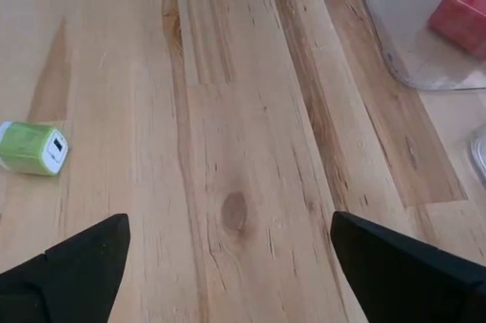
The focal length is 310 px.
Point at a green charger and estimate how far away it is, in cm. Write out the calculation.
Pixel: (29, 145)
Edges: (20, 172), (25, 122)
Span in the image = √((25 - 20)² + (172 - 122)²) = 50 px
Physical span ≈ 3.3 cm
Distance = focal length × physical span / span in the image = 310 × 3.3 / 50 = 20.5 cm
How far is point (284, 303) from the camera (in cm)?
17.8
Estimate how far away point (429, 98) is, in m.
0.232
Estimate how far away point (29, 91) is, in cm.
24.6
